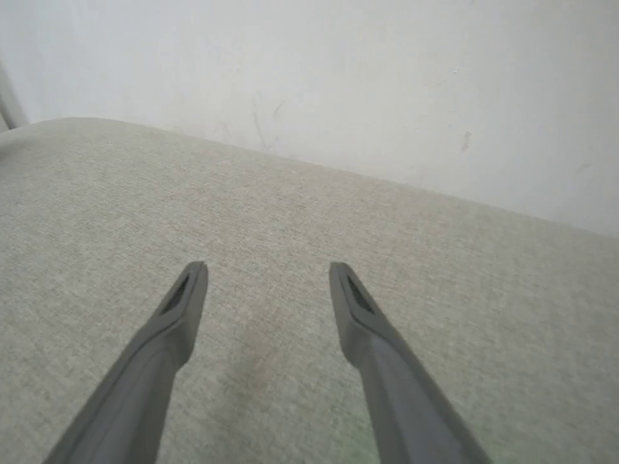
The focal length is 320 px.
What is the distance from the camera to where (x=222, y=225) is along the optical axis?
17.7 centimetres

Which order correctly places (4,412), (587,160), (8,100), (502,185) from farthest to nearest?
(8,100) → (502,185) → (587,160) → (4,412)

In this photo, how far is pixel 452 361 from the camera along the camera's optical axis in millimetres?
119

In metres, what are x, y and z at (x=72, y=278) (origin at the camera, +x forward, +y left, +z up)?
(0.135, 0.110, -0.022)

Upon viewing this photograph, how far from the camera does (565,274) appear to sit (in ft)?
0.555

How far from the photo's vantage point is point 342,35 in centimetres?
33.4

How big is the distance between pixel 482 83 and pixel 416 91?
0.193 feet

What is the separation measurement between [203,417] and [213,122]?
46.3cm

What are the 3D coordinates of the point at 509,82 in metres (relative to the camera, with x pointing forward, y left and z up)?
(0.302, -0.178, 0.134)

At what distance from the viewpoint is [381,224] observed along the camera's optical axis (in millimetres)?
193

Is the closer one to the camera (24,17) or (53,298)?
(53,298)

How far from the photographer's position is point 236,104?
0.443m

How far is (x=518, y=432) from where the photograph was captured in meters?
0.101

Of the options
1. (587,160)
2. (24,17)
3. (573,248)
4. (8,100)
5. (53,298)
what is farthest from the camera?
(8,100)

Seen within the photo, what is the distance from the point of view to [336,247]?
0.552ft

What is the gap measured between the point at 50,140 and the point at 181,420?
1.097 ft

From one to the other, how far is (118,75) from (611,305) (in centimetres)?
65.9

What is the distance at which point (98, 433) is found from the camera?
0.166 ft

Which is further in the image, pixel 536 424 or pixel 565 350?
pixel 565 350

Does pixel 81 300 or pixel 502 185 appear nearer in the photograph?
pixel 81 300

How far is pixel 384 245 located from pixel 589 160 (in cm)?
26.4

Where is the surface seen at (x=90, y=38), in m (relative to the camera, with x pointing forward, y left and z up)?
(0.487, 0.369, 0.329)

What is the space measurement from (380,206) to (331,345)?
0.381 ft
